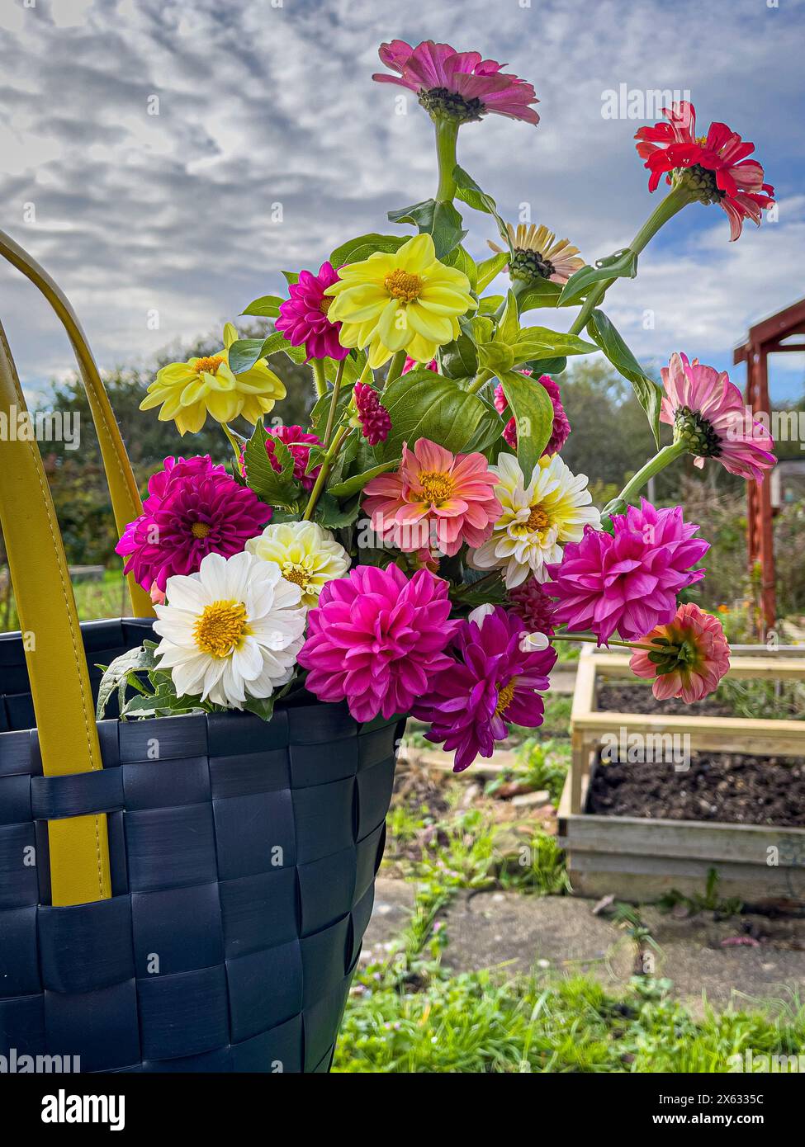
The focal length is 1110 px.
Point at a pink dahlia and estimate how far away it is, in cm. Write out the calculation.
Pixel: (485, 686)
Edge pixels: (454, 770), (520, 620)
Size in the image = √((520 − 454)² + (770 − 620)²) = 164 px
True size ≈ 9.2 cm
Distance from the camera = focal length × true size ÷ size in the image = 1110 × 9.2 ÷ 164 = 62.3 cm
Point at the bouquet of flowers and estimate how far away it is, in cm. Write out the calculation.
Pixel: (438, 464)
Edge pixels: (191, 711), (713, 126)
Size in the image = √((713 − 191)² + (711 − 126)²) = 784 px
True size ≈ 45.2 cm
Distance from the camera = focal length × true size ÷ size in the image = 1110 × 45.2 ÷ 784 = 64.0 cm
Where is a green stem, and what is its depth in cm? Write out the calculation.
Pixel: (635, 247)
Edge pixels: (569, 332), (684, 187)
Size in the image = √((684 − 569)² + (332 − 187)²) = 185 px
True size ≈ 11.1 cm
Distance from the camera = focal length × true size ÷ size in the image = 1110 × 11.1 ÷ 185 = 66.6 cm
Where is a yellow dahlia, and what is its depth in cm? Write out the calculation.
Pixel: (400, 302)
Edge pixels: (328, 315), (469, 289)
Size in the image = √((469 − 328)² + (315 − 289)²) = 143 px
True size ≈ 7.8 cm
Distance from the camera = focal length × true size ÷ size in the image = 1110 × 7.8 ÷ 143 = 60.5 cm
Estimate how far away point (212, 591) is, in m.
0.601
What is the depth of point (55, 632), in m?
0.588
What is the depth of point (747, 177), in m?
0.660
